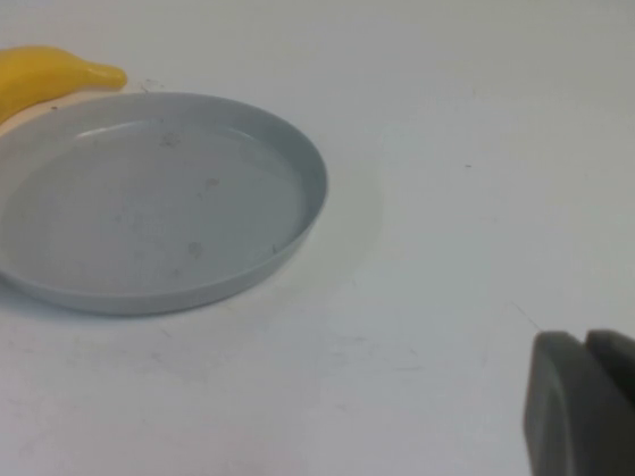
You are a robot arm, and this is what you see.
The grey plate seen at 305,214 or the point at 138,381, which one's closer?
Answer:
point at 138,381
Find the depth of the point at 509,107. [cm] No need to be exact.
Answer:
48
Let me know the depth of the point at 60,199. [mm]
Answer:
357
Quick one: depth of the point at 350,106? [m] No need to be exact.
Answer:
0.46
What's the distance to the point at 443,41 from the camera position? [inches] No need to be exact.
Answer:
22
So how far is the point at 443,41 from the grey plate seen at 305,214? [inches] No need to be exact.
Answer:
11
